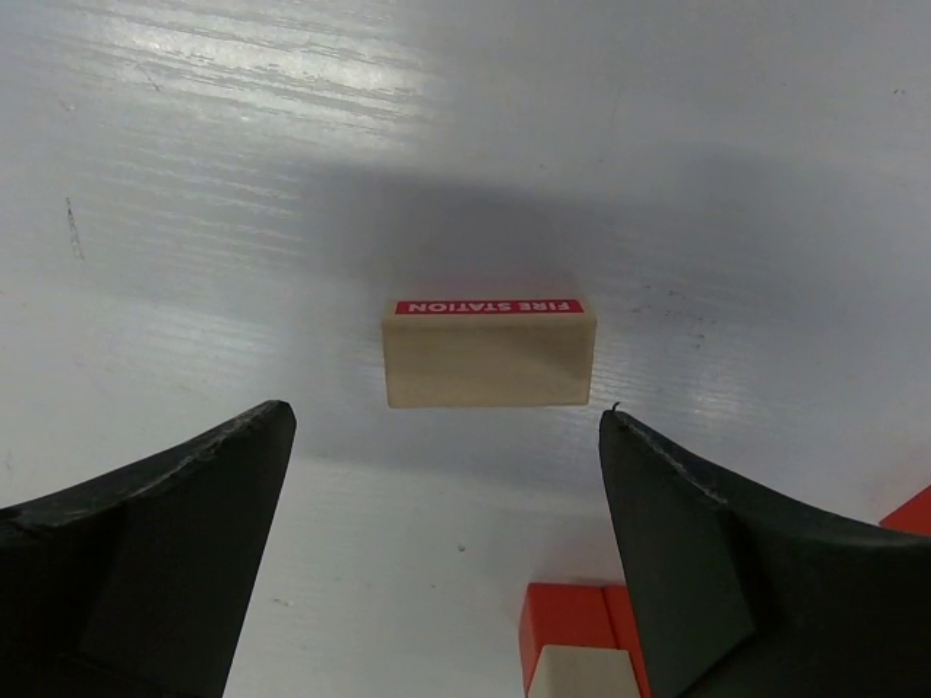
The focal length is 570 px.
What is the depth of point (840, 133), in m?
0.15
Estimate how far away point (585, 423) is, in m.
0.19
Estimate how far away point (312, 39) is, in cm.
13.7
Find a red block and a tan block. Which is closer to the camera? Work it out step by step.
Red block: at (563, 614), depth ≈ 21.0 cm
Tan block: at (454, 352), depth ≈ 15.9 cm
Comparison: 15.9 < 21.0
Closer to the camera: tan block
